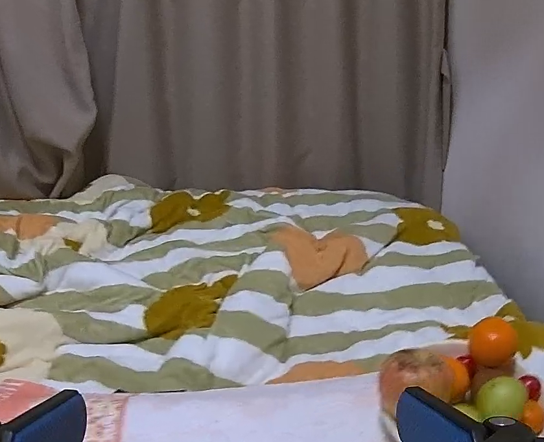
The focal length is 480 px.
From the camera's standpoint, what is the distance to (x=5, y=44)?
1.175 meters

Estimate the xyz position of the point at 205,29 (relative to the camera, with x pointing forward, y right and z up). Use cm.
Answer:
(137.6, -19.2, 58.2)

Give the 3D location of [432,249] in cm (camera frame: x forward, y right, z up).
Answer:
(115.5, 39.6, -6.3)

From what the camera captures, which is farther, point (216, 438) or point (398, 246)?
point (398, 246)

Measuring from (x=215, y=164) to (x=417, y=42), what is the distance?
2.569 ft

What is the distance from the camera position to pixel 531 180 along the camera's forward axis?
3.594 feet

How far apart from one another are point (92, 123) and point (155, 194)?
28.2 cm

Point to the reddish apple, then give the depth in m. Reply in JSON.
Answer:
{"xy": [413, 374], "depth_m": 0.394}

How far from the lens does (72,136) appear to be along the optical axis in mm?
1299

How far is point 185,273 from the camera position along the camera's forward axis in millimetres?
1032

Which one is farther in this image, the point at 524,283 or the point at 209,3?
the point at 209,3

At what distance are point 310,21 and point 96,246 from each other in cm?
91.5

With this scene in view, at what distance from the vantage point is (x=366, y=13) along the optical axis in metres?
1.440

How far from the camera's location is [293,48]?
1447mm

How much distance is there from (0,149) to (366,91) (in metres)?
1.180

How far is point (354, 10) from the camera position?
1429 mm

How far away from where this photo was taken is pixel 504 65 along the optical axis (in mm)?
1148

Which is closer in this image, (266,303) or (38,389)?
(38,389)
